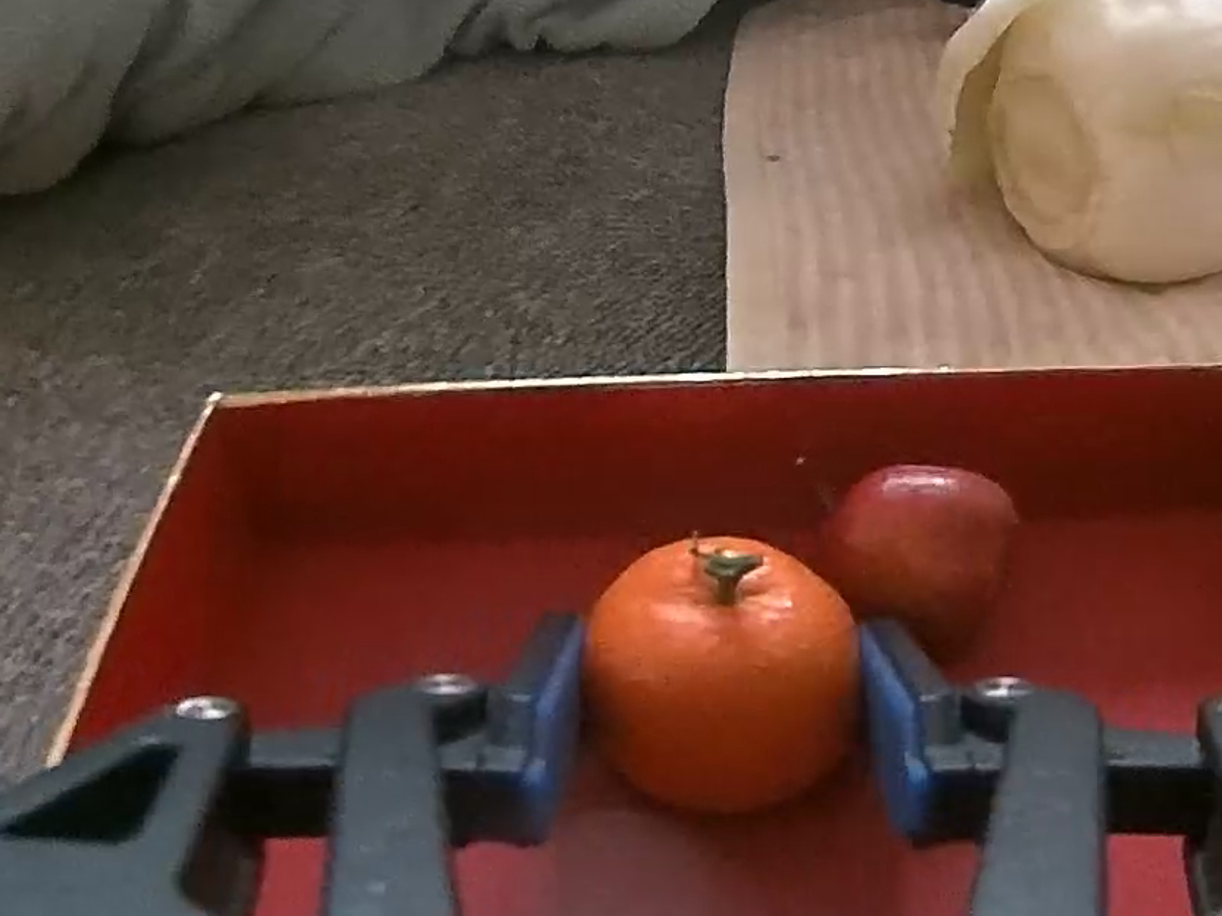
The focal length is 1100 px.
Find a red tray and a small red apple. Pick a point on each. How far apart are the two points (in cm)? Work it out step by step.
Red tray: pixel (844, 387), depth ≈ 18.2 cm
Small red apple: pixel (916, 552), depth ≈ 16.2 cm
Offset in the image plane ≈ 2.6 cm
Depth offset = 18.2 − 16.2 = 2.0 cm
Total distance = √(offset in the image plane² + depth offset²) = √(2.6² + 2.0²) = 3.3 cm
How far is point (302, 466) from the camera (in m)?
0.181
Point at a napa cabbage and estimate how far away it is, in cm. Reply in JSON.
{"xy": [1181, 133], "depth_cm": 23.9}
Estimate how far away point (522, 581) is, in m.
0.184
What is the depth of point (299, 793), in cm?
9.0
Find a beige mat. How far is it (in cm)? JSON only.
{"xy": [844, 238], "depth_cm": 26.4}
